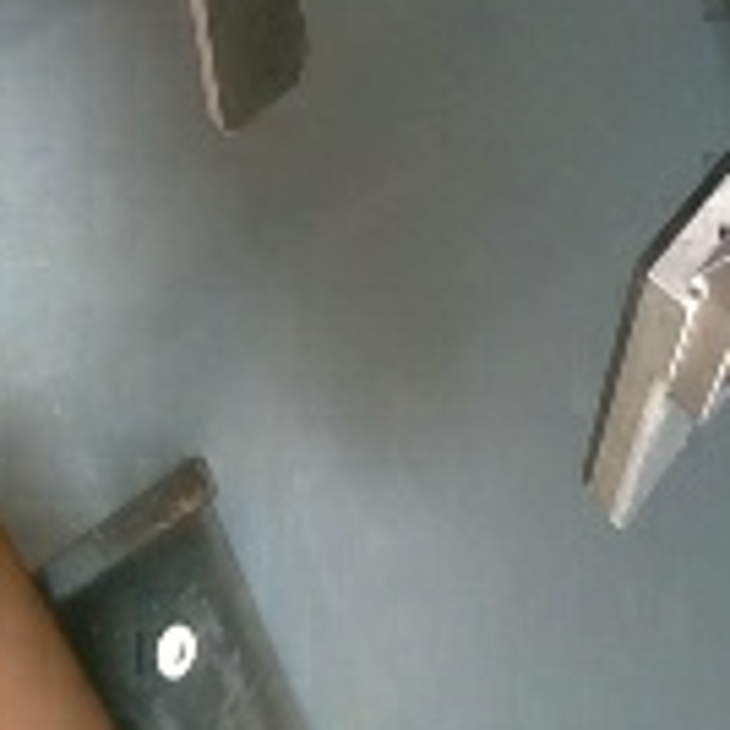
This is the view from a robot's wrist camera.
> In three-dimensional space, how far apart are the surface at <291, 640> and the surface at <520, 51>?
15.3cm
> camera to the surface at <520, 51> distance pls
27.0cm
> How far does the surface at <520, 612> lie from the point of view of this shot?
25.8cm
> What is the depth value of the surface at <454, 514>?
25.5cm
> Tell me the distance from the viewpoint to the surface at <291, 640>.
24.2cm
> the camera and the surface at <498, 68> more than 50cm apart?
no
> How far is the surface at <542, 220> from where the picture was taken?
26.8cm
